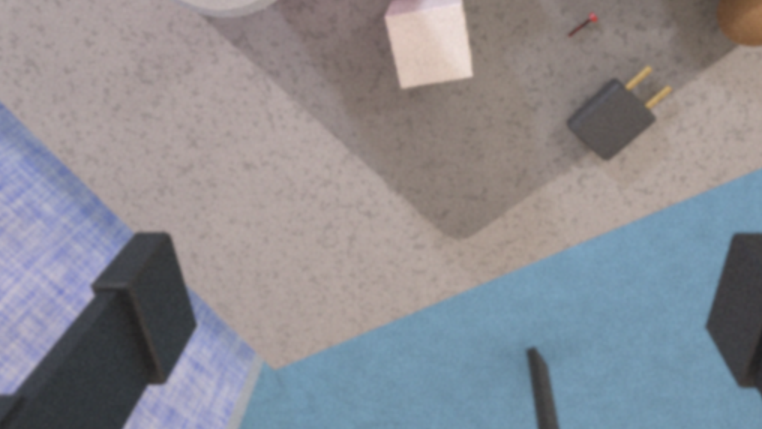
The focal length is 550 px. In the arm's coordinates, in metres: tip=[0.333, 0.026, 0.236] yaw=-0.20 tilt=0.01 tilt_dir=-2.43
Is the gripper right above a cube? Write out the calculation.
Cube: pixel (429, 38)
Going straight down, the gripper lands at: (452, 13)
Error right in the picture ≈ -0.012 m
Error up in the picture ≈ -0.013 m
Picture right, in the arm's axes = (cos(yaw), sin(yaw)) = (cos(-0.20), sin(-0.20)) = (0.980, -0.199)
Picture up, in the arm's axes = (-sin(yaw), cos(yaw)) = (0.199, 0.980)
Move = error right × picture right + error up × picture up = -0.012 × (0.980, -0.199) + (-0.013) × (0.199, 0.980) = (-0.014, -0.010) m
Target = tip + move = (0.333, 0.026) + (-0.014, -0.010) = (0.319, 0.016) m
Distance to move = √((-0.014)² + (-0.010)²) = 0.017 m
Lined up (within 0.02 m)? 0.017 < 0.02, so yes
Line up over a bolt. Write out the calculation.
Bolt: pixel (591, 18)
Going straight down, the gripper lands at: (452, 13)
Error right in the picture ≈ 0.081 m
Error up in the picture ≈ -0.012 m
Picture right, in the arm's axes = (cos(yaw), sin(yaw)) = (cos(-0.20), sin(-0.20)) = (0.980, -0.199)
Picture up, in the arm's axes = (-sin(yaw), cos(yaw)) = (0.199, 0.980)
Move = error right × picture right + error up × picture up = 0.081 × (0.980, -0.199) + (-0.012) × (0.199, 0.980) = (0.077, -0.028) m
Target = tip + move = (0.333, 0.026) + (0.077, -0.028) = (0.410, -0.002) m
Distance to move = √(0.077² + (-0.028)²) = 0.082 m
Lined up to begin with (within 0.02 m)? 0.082 ≥ 0.02, so no
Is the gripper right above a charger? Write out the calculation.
Charger: pixel (614, 117)
Going straight down, the gripper lands at: (452, 13)
Error right in the picture ≈ 0.100 m
Error up in the picture ≈ -0.071 m
Picture right, in the arm's axes = (cos(yaw), sin(yaw)) = (cos(-0.20), sin(-0.20)) = (0.980, -0.199)
Picture up, in the arm's axes = (-sin(yaw), cos(yaw)) = (0.199, 0.980)
Move = error right × picture right + error up × picture up = 0.100 × (0.980, -0.199) + (-0.071) × (0.199, 0.980) = (0.084, -0.089) m
Target = tip + move = (0.333, 0.026) + (0.084, -0.089) = (0.417, -0.063) m
Distance to move = √(0.084² + (-0.089)²) = 0.122 m
Lined up (within 0.02 m)? 0.122 ≥ 0.02, so no
